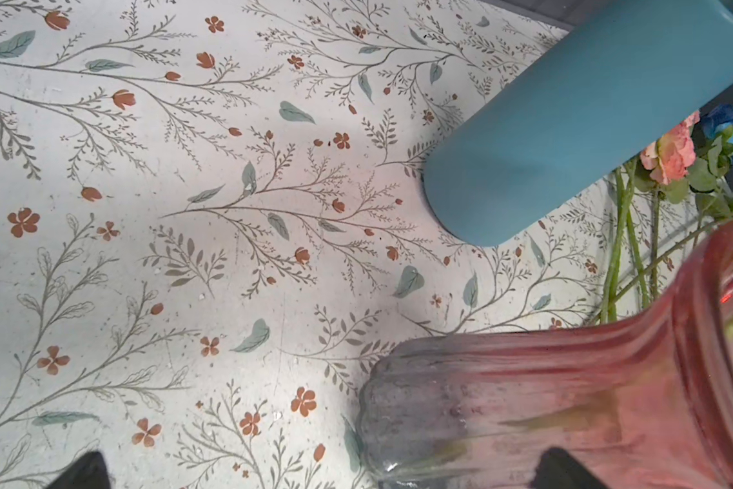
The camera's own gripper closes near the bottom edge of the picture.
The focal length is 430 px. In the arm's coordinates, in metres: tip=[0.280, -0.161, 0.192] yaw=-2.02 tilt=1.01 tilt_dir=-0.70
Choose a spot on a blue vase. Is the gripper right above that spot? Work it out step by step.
Blue vase: pixel (680, 36)
Spot straight below the gripper: (202, 472)
Gap right in the image ~ 0.183 m
Gap up in the image ~ 0.180 m
Image right, in the arm's axes = (cos(yaw), sin(yaw)) = (cos(-2.02), sin(-2.02)) = (-0.434, -0.901)
Image up, in the arm's axes = (-sin(yaw), cos(yaw)) = (0.901, -0.434)
Move = gap right * image right + gap up * image up = 0.183 * (-0.434, -0.901) + 0.180 * (0.901, -0.434) = (0.083, -0.243) m
Target = tip + move = (0.280, -0.161) + (0.083, -0.243) = (0.363, -0.404) m
Length of the move = sqrt(0.083**2 + (-0.243)**2) = 0.257 m
Lined up (within 0.02 m)? 0.257 >= 0.02, so no
